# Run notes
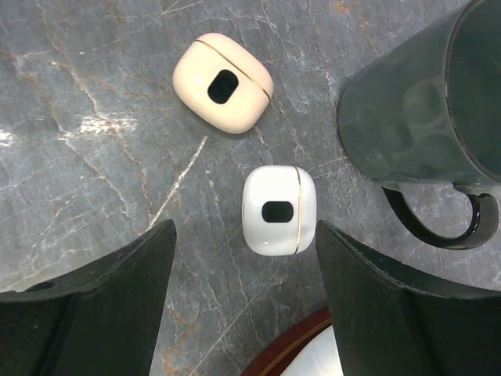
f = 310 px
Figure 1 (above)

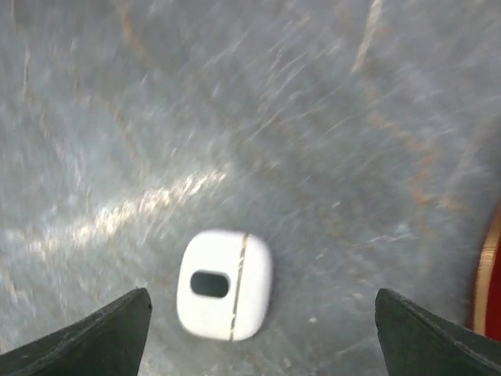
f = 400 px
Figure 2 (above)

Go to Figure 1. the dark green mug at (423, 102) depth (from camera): 13.7 centimeters
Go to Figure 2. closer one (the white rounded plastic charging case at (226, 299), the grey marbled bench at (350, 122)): the white rounded plastic charging case
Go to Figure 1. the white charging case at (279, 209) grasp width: 4.4 centimeters
